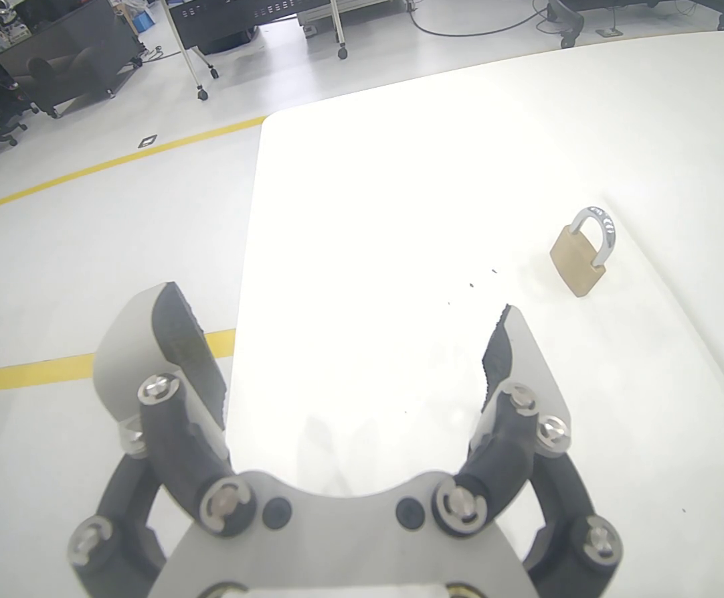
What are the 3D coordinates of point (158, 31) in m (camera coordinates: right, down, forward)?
(-2.674, -3.524, 3.836)

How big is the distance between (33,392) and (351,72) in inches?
90.33

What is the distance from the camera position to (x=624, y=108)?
35.0 cm

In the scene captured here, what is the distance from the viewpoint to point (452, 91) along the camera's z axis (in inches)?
16.49

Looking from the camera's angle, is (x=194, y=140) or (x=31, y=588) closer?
(x=31, y=588)

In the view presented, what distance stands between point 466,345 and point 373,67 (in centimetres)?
226.2

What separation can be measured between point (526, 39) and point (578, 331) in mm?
2344

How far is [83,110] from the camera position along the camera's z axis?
9.011 feet

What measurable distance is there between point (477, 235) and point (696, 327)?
169 millimetres

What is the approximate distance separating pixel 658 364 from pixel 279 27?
3.737 meters

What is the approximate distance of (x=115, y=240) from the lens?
1505 mm

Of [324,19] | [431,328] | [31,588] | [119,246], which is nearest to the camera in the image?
[431,328]

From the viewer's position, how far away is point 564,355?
0.740ft

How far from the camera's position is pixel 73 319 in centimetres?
125.8

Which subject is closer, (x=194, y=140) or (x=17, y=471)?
(x=17, y=471)

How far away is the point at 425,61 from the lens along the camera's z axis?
1859 mm

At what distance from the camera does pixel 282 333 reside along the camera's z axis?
0.268 meters

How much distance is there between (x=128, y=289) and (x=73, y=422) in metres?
0.556

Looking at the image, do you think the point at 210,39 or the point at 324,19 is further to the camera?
the point at 324,19

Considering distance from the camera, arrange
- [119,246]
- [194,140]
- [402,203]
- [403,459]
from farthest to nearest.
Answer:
[194,140] > [119,246] > [402,203] > [403,459]

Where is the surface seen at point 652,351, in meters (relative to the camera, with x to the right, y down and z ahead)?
(0.199, 0.036, 0.217)

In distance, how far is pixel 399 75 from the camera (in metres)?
1.828

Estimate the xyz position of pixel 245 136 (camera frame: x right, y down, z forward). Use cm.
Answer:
(-67.6, -94.2, 179.6)
